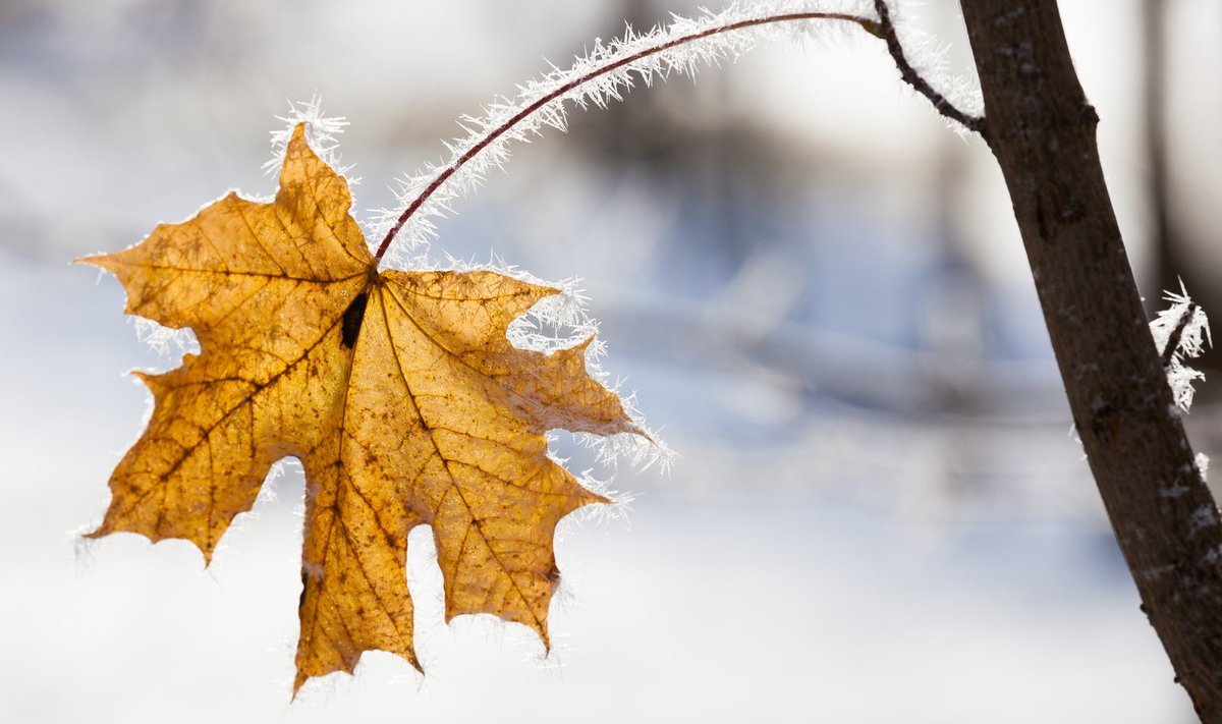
Side to side, the width of the maple leaf @ (350, 413) is about 10.2 centimetres.
The distance separating the maple leaf @ (350, 413) and the leaf stem @ (587, 78) is roughly 7.9 centimetres.
The camera is separated from the maple leaf @ (350, 413) by 22.6 centimetres.
The physical length of the leaf stem @ (587, 78) comes to roughly 10.1 centimetres.
Relative to the camera, the leaf stem @ (587, 78) sits at a depth of 20.9 centimetres.
